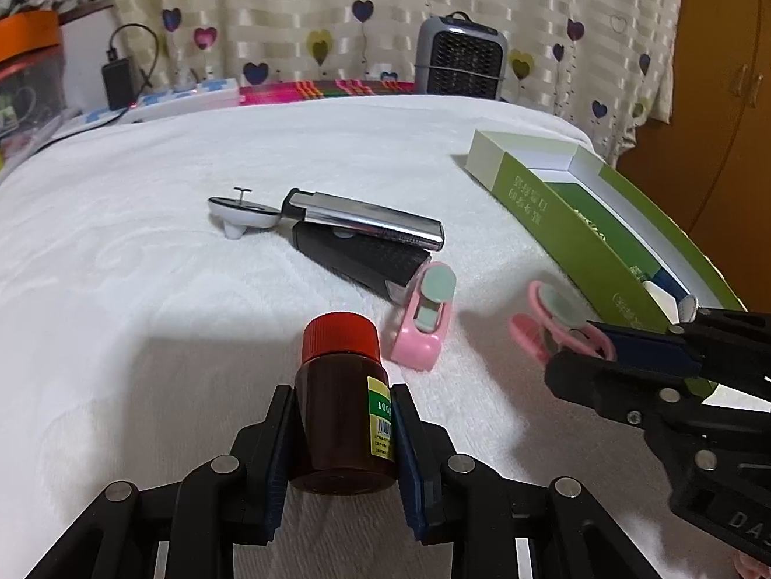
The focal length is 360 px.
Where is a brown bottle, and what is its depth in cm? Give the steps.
Position in the image: (340, 403)
Endpoints: (298, 403), (391, 403)
Size in pixels = 391 − 298 = 93 px
True size ≈ 2.7 cm
Depth = focal length × true size / size in pixels = 360 × 2.7 / 93 = 10.5 cm
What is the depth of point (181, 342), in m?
0.15
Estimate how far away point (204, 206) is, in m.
0.21
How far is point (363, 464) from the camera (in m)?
0.09
